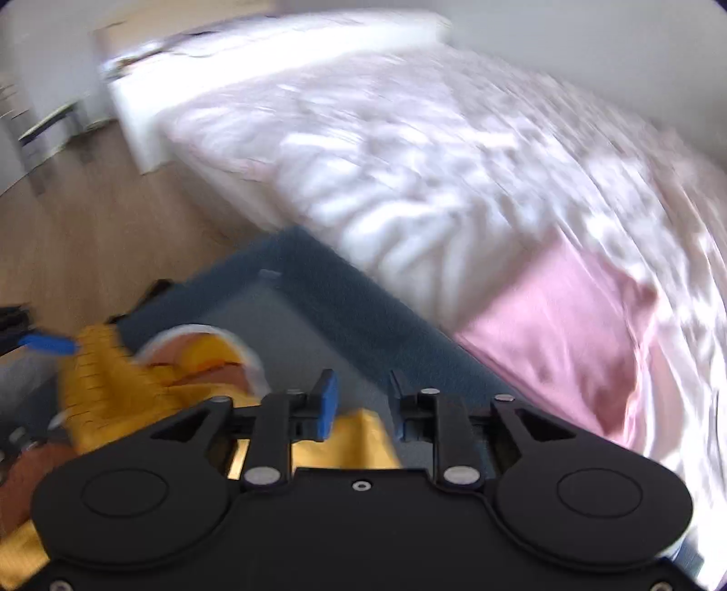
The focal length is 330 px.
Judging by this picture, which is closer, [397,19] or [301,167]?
[301,167]

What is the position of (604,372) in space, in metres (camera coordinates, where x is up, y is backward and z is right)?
(-0.056, -0.188, 0.175)

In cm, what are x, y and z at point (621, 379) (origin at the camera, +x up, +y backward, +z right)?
(-6.1, -17.9, 18.7)

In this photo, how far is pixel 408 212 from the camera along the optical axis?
0.35 m

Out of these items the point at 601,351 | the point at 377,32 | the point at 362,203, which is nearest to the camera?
the point at 601,351

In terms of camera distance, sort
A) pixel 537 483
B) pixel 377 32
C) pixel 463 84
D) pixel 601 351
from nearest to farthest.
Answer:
pixel 537 483 < pixel 601 351 < pixel 463 84 < pixel 377 32

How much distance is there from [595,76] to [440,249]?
1.72 meters

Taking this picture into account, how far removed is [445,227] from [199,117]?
27.39 inches

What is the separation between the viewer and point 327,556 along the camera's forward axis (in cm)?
3.5

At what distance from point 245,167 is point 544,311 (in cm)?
47.5

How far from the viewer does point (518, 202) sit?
0.38 meters

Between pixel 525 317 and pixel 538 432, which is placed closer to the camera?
pixel 538 432

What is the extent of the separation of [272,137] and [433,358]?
0.48 metres

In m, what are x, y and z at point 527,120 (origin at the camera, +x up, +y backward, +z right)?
(0.419, -0.663, 0.409)

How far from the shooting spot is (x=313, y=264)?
0.884 feet

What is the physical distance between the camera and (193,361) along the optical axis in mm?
205

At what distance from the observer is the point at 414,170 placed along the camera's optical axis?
16.87 inches

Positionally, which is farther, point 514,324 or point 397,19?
point 397,19

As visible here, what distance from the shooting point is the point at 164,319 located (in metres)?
0.23

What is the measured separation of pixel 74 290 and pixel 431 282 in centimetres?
82.5

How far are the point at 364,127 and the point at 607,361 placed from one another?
0.52m

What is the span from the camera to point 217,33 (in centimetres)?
86.9

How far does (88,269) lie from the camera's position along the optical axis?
0.66 meters
